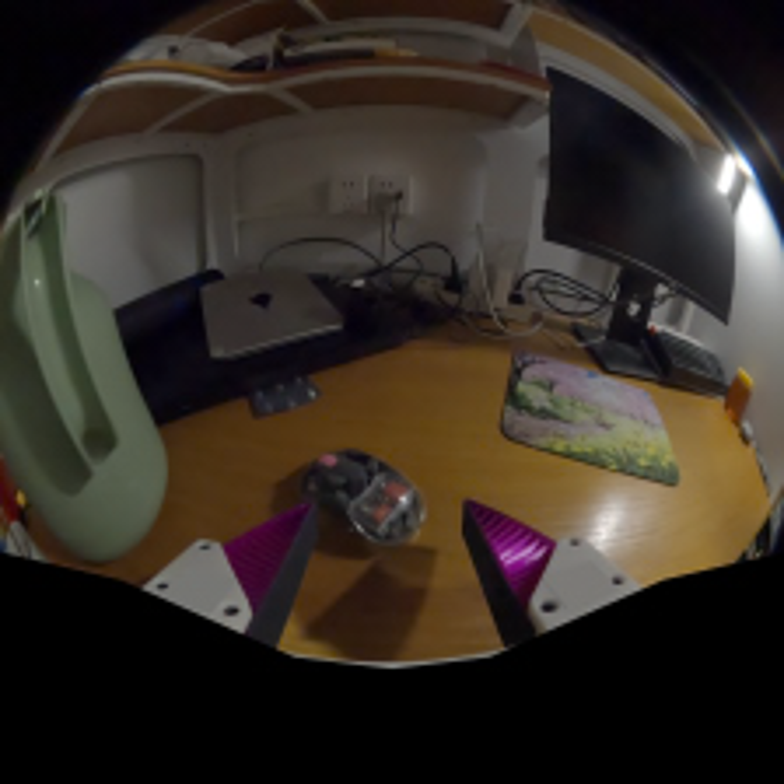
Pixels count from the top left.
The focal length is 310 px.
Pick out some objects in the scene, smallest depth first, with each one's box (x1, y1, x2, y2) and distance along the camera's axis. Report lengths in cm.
1. black computer mouse: [304, 448, 424, 546], 20.9 cm
2. colorful mouse pad: [500, 354, 679, 486], 33.7 cm
3. silver laptop: [200, 270, 343, 360], 38.5 cm
4. white wall socket: [368, 175, 413, 214], 51.6 cm
5. white wall socket: [329, 175, 368, 214], 52.8 cm
6. black cable: [364, 242, 462, 290], 55.7 cm
7. black cable: [514, 270, 676, 318], 59.3 cm

